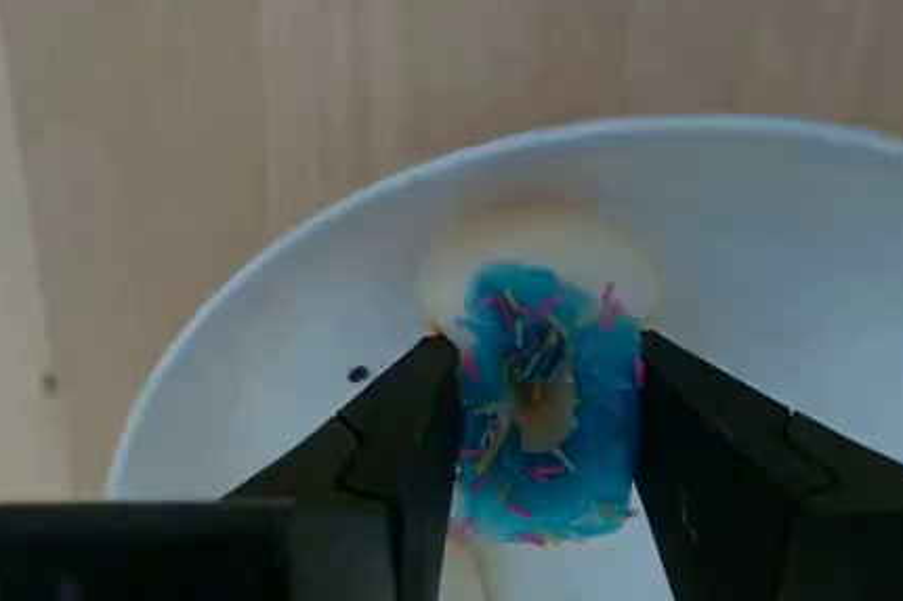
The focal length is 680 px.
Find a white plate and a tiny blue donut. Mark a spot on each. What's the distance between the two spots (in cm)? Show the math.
White plate: at (895, 284), depth ≈ 10.0 cm
Tiny blue donut: at (551, 360), depth ≈ 9.4 cm
Offset in the image plane ≈ 5.3 cm
Depth offset = 10.0 - 9.4 = 0.6 cm
Total distance = sqrt(offset in the image plane^2 + depth offset^2) = sqrt(5.3^2 + 0.6^2) = 5.3 cm
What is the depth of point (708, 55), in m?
0.100
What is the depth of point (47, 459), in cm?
14.6
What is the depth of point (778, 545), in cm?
6.1
